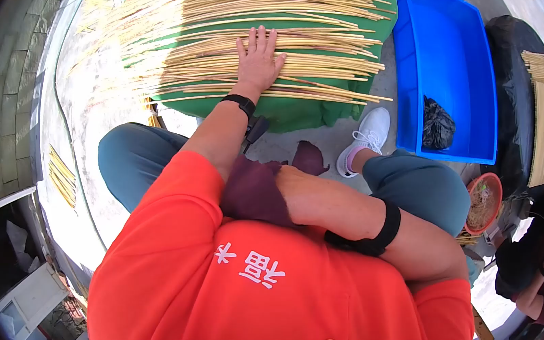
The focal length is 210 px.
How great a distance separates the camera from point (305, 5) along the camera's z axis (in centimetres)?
39.2

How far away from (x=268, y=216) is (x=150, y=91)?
49.9 centimetres

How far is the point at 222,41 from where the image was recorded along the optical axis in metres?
0.43

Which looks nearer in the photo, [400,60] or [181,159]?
[181,159]

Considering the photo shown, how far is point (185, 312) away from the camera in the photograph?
0.12 metres

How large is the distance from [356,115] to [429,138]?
0.27 m

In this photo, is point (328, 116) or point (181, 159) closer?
point (181, 159)

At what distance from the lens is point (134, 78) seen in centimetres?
47.0

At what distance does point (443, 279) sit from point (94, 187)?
1424 millimetres

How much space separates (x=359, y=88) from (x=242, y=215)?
590 mm

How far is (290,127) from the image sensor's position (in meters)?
0.66

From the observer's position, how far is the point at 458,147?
0.56 meters

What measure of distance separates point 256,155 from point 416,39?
65.4cm

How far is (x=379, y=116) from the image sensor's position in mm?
594

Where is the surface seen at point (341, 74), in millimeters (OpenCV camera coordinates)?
(158, -220, 427)

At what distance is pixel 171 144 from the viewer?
14.58 inches

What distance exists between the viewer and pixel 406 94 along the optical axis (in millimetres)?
550

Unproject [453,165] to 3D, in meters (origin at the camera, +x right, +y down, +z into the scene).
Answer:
(0.759, -0.020, 0.634)

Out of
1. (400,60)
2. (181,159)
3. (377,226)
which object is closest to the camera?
(377,226)

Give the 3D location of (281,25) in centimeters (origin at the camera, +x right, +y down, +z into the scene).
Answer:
(1.9, -34.2, 40.8)

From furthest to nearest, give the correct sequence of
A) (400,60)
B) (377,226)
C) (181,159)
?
(400,60) > (181,159) > (377,226)

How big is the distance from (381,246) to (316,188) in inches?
4.05
